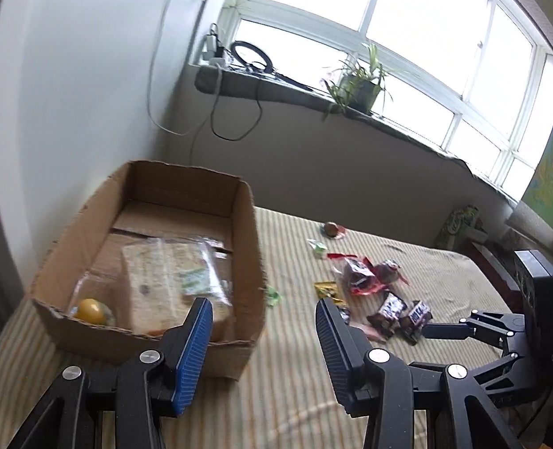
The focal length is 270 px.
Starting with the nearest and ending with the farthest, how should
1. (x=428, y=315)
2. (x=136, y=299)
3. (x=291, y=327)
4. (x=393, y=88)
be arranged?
(x=136, y=299) → (x=291, y=327) → (x=428, y=315) → (x=393, y=88)

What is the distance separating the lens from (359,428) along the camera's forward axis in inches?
6.93

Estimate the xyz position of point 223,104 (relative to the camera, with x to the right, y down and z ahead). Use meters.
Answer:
(-0.146, -0.339, 0.706)

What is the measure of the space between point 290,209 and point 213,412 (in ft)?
2.497

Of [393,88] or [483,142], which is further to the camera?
[483,142]

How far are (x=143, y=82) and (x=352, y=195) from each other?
0.714 m

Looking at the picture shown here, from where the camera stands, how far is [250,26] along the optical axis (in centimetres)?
120.2

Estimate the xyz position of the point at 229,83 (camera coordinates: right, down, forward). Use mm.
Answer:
(-127, -394, 678)

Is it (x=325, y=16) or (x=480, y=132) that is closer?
(x=325, y=16)

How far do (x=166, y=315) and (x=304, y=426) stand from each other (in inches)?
5.39

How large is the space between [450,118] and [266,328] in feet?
6.631

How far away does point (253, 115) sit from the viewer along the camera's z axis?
0.731 m

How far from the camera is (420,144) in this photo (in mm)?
824

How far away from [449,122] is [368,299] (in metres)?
1.879

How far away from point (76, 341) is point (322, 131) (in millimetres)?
778

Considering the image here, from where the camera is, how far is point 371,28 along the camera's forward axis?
1.235 metres

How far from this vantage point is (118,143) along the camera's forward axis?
378 millimetres

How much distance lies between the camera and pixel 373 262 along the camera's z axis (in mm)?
421

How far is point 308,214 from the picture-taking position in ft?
2.987

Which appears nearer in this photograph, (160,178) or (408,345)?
(408,345)

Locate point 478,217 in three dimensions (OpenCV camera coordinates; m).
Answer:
(0.885, -0.038, 0.953)

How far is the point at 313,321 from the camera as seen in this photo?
0.276 m

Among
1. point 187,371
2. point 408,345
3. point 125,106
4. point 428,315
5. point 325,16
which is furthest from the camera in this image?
point 325,16
